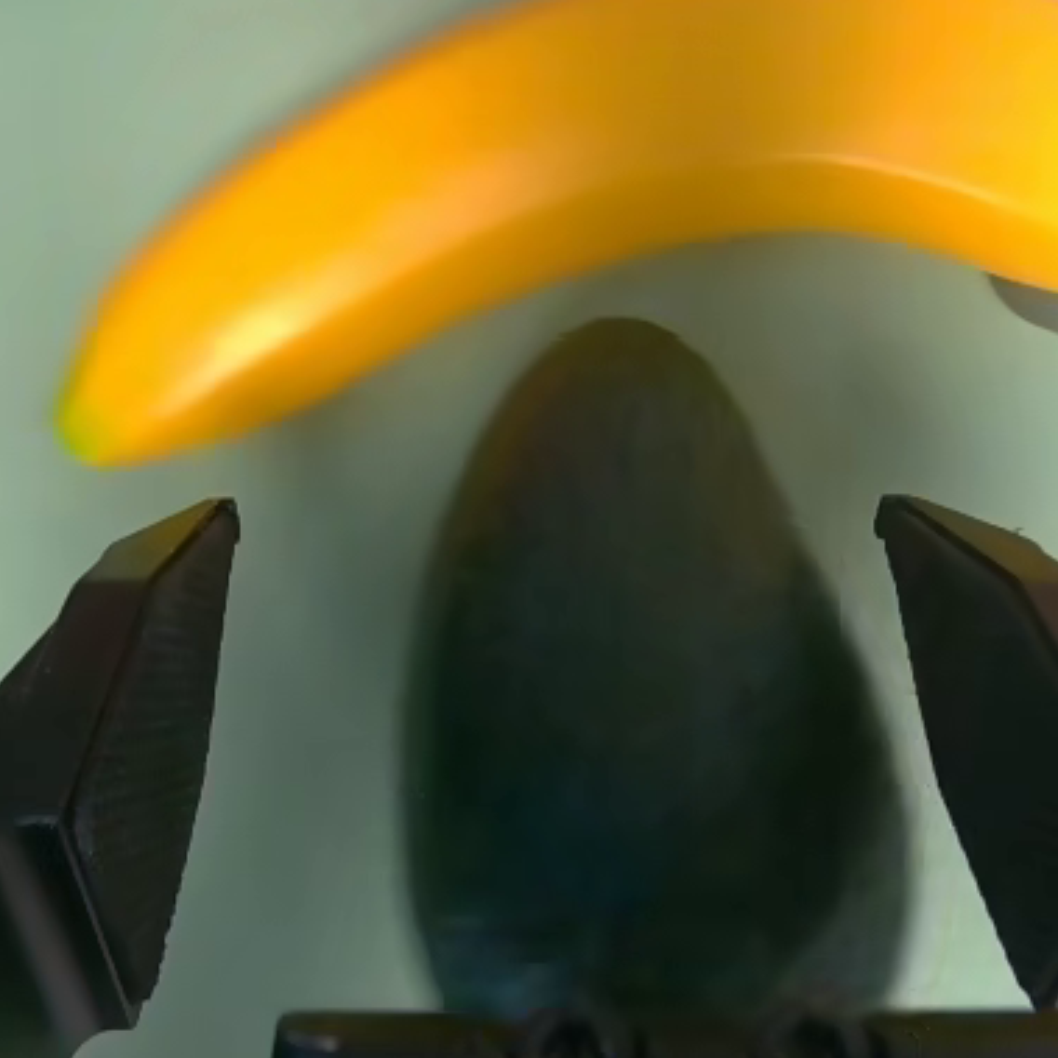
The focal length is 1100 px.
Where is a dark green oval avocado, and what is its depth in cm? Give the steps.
Location: (635, 640)
Endpoints: (408, 667), (863, 667)
Size in pixels = 863 - 408 = 455 px
Actual size ≈ 6.3 cm
Depth = focal length * actual size / size in pixels = 1100 * 6.3 / 455 = 15.2 cm
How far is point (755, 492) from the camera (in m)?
0.149
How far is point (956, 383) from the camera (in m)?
0.154
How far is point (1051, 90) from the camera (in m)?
0.135
